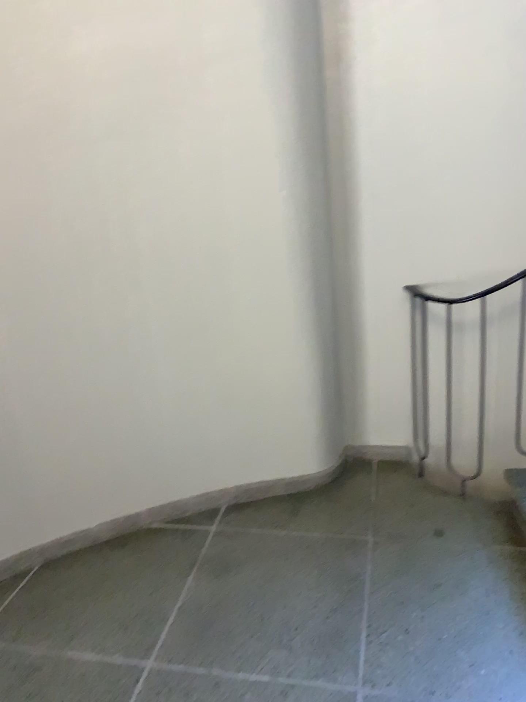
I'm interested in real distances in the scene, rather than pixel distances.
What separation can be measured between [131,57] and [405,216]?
4.33 ft

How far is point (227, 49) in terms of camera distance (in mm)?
2221

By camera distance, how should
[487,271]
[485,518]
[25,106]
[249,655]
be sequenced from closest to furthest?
[249,655] < [25,106] < [485,518] < [487,271]

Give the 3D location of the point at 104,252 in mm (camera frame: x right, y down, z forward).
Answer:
(-622, -359, 2303)

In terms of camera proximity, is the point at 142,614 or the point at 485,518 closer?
the point at 142,614

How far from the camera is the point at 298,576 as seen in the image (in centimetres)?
223

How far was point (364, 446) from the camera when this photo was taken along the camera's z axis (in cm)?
302

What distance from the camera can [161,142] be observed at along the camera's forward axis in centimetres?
226

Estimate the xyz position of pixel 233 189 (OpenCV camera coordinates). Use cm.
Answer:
(-12, -62, 237)

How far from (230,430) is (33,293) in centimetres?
104

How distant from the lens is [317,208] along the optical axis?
99.4 inches

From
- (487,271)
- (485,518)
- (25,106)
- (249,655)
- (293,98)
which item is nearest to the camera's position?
(249,655)

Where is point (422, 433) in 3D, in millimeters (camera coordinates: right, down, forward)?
(805, 452, 2936)

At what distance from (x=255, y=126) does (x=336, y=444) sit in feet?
5.27

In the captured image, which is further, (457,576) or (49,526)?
(49,526)

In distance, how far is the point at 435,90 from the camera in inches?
96.6

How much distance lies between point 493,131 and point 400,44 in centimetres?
54

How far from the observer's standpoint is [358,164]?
8.57 ft

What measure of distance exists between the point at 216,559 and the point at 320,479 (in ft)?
2.34

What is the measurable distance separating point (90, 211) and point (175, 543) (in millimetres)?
1415

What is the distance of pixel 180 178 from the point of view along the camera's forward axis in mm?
2311

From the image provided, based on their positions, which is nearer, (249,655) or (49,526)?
(249,655)

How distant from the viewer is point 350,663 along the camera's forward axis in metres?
1.84
